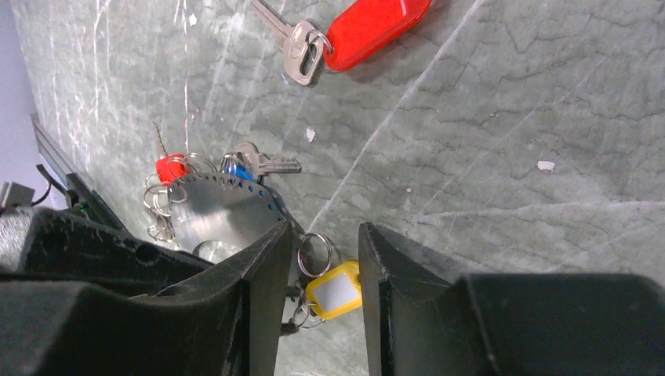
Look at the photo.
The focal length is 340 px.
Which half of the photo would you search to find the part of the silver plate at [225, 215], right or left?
left
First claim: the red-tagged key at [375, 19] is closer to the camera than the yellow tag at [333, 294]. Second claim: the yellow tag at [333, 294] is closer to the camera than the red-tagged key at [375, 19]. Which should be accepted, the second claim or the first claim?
the first claim
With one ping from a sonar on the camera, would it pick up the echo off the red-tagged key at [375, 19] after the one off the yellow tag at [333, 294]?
no
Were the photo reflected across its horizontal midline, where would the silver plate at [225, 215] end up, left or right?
left
